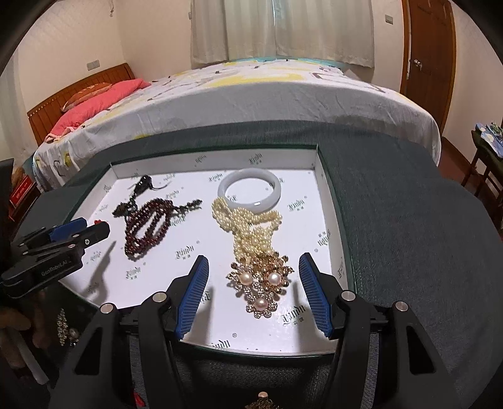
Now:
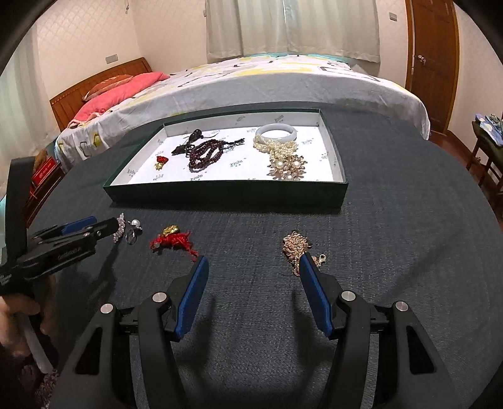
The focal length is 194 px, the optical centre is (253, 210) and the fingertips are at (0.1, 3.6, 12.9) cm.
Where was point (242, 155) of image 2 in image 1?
[195, 233]
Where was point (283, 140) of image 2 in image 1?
[258, 207]
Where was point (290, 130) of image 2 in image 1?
[272, 179]
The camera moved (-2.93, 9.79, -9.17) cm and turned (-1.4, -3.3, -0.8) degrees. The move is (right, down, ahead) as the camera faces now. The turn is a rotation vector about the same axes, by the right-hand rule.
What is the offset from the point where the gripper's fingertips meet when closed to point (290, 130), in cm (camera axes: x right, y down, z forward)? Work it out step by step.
Same point in image 1: (272, 179)
Lens distortion: too large to triangulate
Estimated depth ≈ 30.2 cm
Right of the camera ≈ 6.3 cm
Down from the camera ≈ -13.6 cm
From the fingertips = (right, down, depth) − fingertips = (6.3, -13.6, 30.2) − (0.1, 3.6, 12.9) = (6.2, -17.2, 17.3) cm
Would the fingertips close on that exact spot? no
